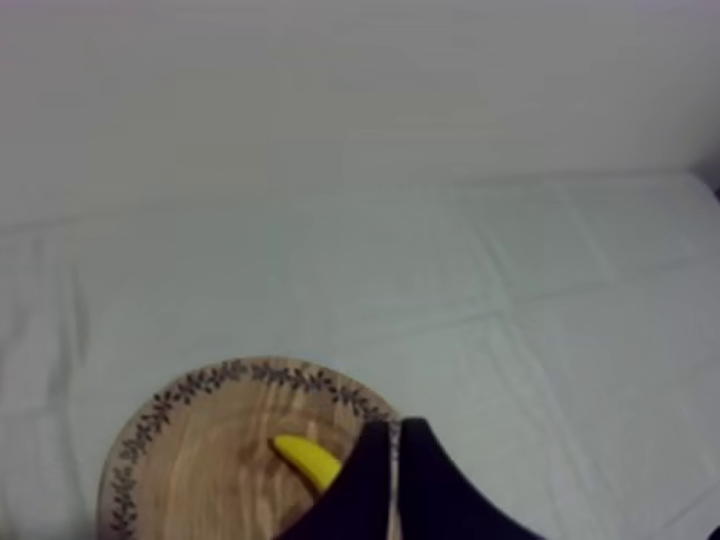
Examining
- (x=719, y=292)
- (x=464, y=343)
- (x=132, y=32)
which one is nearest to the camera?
(x=132, y=32)

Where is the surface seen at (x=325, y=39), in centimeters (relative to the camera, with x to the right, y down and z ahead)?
(-2.9, -18.5, 42.0)

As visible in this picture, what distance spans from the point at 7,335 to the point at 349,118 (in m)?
0.368

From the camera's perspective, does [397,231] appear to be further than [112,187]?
Yes

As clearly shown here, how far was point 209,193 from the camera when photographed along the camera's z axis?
52.5 cm

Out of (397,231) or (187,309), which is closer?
(187,309)

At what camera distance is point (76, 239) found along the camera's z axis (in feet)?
1.562

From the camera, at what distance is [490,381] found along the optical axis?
50.5 centimetres

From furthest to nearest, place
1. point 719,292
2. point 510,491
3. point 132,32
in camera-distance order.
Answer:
point 719,292 > point 510,491 > point 132,32

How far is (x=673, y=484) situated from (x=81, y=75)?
665mm

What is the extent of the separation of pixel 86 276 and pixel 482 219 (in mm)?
422

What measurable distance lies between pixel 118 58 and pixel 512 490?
18.79 inches

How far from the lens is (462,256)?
1.907 feet

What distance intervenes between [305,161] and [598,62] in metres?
0.334

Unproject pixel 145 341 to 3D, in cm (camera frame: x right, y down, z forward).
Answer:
(-18.1, 6.0, 44.3)

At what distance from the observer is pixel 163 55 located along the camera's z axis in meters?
0.380

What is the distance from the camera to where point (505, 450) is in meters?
0.467

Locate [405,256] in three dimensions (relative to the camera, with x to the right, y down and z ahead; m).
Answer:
(0.046, -0.014, 0.563)

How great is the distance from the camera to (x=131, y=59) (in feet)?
1.219

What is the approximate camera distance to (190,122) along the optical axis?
446 mm

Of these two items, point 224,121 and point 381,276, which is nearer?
point 224,121

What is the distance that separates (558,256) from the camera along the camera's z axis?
622 mm

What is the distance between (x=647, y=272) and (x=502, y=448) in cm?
34.4
